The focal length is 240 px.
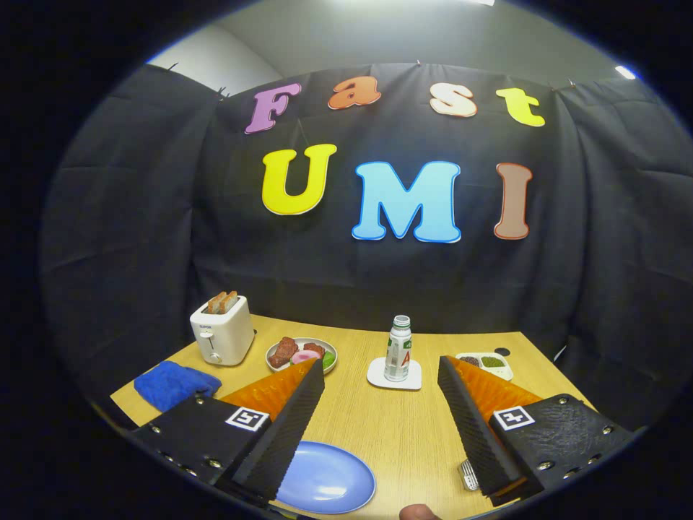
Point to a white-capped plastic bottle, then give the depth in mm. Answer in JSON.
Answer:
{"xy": [397, 349], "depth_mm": 480}

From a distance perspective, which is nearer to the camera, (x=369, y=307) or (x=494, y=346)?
(x=494, y=346)

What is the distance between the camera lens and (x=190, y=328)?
1008mm

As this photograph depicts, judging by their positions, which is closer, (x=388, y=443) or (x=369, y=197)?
(x=388, y=443)

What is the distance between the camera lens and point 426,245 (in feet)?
2.431

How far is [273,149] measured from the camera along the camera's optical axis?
880 mm

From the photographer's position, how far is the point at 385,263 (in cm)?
78.8

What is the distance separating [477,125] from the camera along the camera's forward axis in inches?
24.86

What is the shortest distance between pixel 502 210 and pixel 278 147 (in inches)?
35.97

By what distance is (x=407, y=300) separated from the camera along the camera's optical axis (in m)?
0.782

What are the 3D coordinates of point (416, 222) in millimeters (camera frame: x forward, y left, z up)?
(744, -225, 145)

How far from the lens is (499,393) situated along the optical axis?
78mm

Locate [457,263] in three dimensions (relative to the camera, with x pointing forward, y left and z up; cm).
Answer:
(71.6, -36.2, -1.0)

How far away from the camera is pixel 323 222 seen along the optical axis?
83.8 centimetres

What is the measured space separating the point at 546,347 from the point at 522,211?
0.616 m

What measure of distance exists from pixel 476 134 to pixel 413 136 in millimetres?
232

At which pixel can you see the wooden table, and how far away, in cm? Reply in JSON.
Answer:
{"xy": [386, 425], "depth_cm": 34.8}

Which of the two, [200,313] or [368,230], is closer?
[200,313]

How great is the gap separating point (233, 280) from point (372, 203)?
2.368 feet
